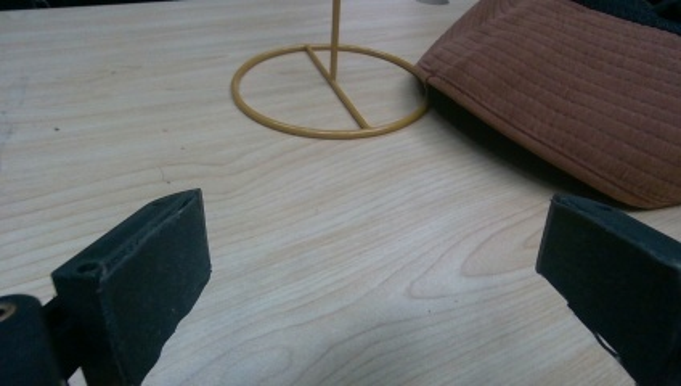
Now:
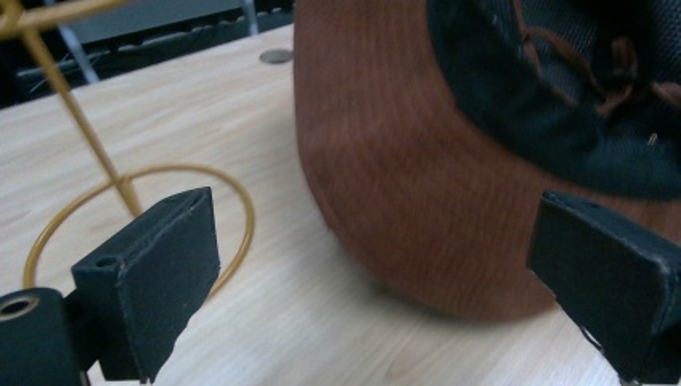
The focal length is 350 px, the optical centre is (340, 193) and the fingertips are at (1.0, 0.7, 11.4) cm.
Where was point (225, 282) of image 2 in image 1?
[406, 126]
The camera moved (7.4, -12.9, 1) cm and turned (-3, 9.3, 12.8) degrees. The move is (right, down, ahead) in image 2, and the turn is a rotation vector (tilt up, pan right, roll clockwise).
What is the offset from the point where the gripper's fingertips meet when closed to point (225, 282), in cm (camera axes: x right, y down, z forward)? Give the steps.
In image 1: (406, 126)
Lens distortion: small
With the camera's turn undone = (406, 126) rotated by (3, -9.3, -12.8) degrees = (331, 101)
Shift in y = 101 - 282 = -181 px
Pixels from centre = 101 - 193 = -92 px
Depth = (focal length * move down - pixels from centre * move ahead) / shift = (350 * (-12.9) - (-92) * 1) / (-181) = (-4515 - (-92)) / (-181) = -4423 / (-181) = 24.4 cm
Right of the camera = (x - centre x) * depth / focal length = (225 - 340) * 24.4 / 350 = -8.0 cm
Down from the camera = (y - centre y) * depth / focal length = (282 - 193) * 24.4 / 350 = 6.2 cm
From the fingertips = (right, down, depth) - fingertips = (-8.0, 6.2, 24.4) - (1.0, 0.7, 11.4) = (-9.0, 5.5, 13.0) cm
Would closing now pinch that exact spot? no
